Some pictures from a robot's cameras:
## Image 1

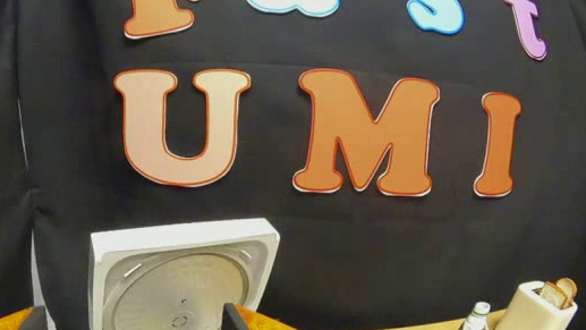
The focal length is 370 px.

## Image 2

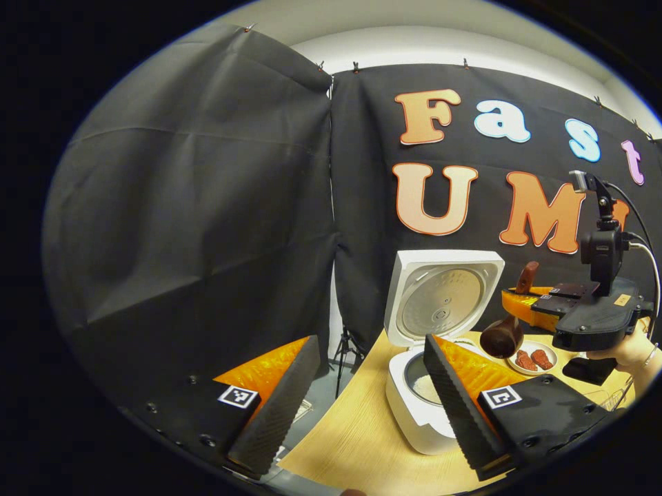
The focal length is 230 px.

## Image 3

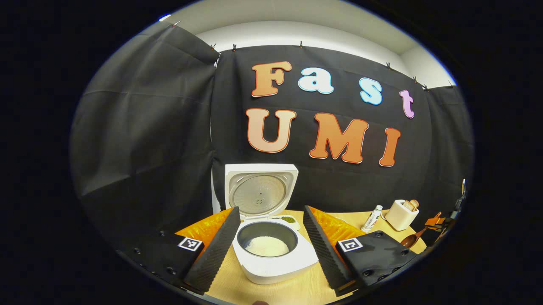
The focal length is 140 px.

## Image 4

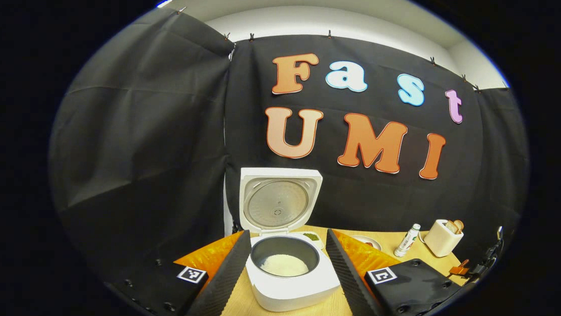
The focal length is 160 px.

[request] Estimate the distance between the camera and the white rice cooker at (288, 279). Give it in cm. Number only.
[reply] 28.5
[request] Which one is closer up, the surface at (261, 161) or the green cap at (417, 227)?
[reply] green cap at (417, 227)
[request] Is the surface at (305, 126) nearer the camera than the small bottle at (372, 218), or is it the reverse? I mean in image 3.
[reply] small bottle at (372, 218)
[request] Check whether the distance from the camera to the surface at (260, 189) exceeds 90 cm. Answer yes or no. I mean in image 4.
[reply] no
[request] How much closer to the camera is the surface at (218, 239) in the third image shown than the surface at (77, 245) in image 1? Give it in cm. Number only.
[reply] 72.2
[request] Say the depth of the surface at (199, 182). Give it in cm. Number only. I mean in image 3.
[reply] 78.1
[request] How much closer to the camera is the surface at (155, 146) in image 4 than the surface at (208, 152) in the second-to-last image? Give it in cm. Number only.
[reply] 36.4
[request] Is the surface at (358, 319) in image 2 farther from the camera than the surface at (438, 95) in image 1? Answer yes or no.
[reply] yes
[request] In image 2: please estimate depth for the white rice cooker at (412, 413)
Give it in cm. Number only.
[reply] 24.2
